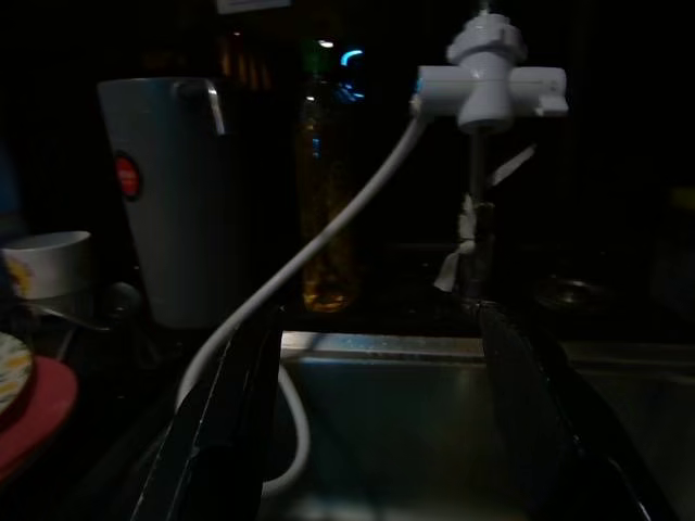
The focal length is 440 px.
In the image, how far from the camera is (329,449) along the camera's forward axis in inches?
17.63

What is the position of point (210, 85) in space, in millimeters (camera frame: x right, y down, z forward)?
(-94, -113, 295)

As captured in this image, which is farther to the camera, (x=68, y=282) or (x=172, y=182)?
(x=68, y=282)

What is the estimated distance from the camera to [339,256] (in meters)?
0.458

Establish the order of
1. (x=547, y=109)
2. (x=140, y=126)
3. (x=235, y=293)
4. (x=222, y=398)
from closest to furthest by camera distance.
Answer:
1. (x=222, y=398)
2. (x=547, y=109)
3. (x=140, y=126)
4. (x=235, y=293)

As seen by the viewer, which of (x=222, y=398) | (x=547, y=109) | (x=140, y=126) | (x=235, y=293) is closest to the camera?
(x=222, y=398)

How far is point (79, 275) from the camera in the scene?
1.617ft

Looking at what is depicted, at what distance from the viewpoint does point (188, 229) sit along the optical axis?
1.343 feet

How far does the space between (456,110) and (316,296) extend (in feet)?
0.889

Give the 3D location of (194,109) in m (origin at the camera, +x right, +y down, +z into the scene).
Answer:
(-0.133, -0.124, 0.378)

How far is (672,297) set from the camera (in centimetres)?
43.2

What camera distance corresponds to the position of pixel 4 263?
0.499 metres

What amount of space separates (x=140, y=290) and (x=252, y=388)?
0.503 metres

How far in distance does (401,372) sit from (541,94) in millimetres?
276

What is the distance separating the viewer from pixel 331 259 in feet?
1.495

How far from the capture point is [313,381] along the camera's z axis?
0.434 meters

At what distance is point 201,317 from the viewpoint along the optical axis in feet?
1.434

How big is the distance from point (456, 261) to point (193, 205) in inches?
10.06

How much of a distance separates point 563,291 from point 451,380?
15.6 cm

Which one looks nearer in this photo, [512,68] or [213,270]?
[512,68]

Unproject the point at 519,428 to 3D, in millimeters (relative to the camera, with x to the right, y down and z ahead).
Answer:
(33, 33, 83)

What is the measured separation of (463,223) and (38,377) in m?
0.388

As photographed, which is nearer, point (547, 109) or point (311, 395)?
point (547, 109)
